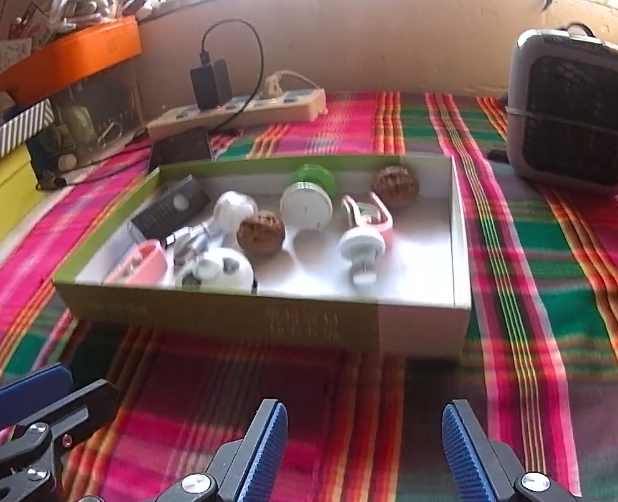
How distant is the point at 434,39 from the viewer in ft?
1.670

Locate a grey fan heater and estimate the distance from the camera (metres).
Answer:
(576, 110), 0.226 metres

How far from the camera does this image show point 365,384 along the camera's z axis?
0.159 meters

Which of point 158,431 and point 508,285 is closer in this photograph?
point 158,431

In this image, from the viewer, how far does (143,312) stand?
19.5 cm

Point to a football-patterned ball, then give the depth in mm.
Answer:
(215, 269), 206 mm

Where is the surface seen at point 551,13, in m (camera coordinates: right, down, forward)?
(0.347, -0.392, 0.419)

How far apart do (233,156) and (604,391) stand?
0.382 m

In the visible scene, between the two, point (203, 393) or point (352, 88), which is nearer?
point (203, 393)

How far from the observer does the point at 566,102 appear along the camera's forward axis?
228mm

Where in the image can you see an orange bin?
(72, 54)

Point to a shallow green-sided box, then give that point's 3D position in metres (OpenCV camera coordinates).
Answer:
(265, 312), at (-0.019, 0.027, 0.167)

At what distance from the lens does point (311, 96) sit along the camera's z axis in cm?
47.3

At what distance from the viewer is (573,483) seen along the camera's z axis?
0.101 m

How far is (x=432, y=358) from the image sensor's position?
16.3 cm

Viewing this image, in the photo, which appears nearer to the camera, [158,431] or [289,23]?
[158,431]

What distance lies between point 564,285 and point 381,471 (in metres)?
0.150

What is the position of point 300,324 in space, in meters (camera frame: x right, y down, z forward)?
(-0.004, 0.032, 0.165)

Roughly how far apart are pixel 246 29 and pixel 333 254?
51.5cm

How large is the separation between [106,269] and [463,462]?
0.863ft

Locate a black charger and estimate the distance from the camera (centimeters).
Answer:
[211,86], 48.7 centimeters

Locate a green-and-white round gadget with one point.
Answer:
(307, 200)

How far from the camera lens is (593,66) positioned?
0.202 m
